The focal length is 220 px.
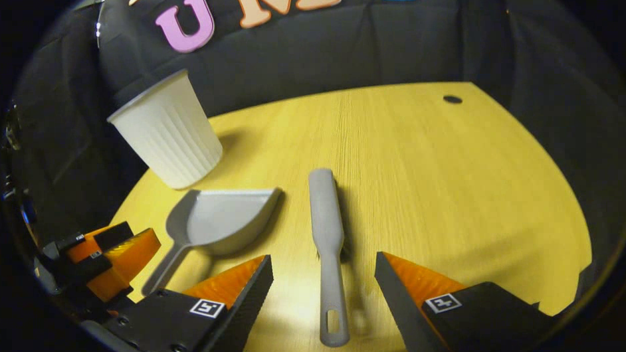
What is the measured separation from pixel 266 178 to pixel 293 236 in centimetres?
17.2

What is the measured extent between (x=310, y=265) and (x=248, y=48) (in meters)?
0.799

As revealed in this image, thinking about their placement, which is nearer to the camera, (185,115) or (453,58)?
(185,115)

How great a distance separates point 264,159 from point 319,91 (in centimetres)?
43.7

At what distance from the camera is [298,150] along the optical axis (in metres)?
0.478

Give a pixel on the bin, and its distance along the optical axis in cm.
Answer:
[167,127], 34.9 cm

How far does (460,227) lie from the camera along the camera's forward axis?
24.7 centimetres

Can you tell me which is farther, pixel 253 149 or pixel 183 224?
pixel 253 149

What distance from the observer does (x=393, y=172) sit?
36.2 cm

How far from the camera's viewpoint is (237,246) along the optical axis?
289mm

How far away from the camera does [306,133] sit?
0.528 meters

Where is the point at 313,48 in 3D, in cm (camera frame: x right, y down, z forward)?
(-0.3, -50.7, 62.7)

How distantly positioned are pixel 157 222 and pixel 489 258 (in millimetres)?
641

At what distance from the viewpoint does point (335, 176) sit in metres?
0.390

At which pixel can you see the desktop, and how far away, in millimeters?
[426, 177], 332 millimeters

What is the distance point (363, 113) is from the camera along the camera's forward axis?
54.7cm

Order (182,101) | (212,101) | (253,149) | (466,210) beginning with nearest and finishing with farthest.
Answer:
1. (466,210)
2. (182,101)
3. (253,149)
4. (212,101)

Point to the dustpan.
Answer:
(220,227)

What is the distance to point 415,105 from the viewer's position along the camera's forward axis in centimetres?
52.6

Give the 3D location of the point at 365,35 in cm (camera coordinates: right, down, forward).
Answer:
(17.4, -54.5, 56.4)

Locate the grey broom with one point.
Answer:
(325, 237)
